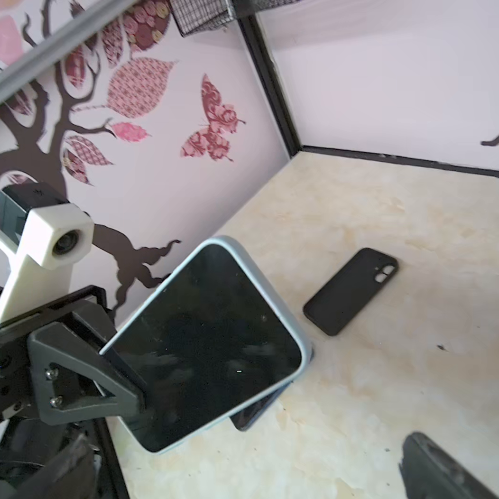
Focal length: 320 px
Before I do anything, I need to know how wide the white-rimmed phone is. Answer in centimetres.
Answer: roughly 7.4cm
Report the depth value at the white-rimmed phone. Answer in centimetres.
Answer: roughly 16.4cm
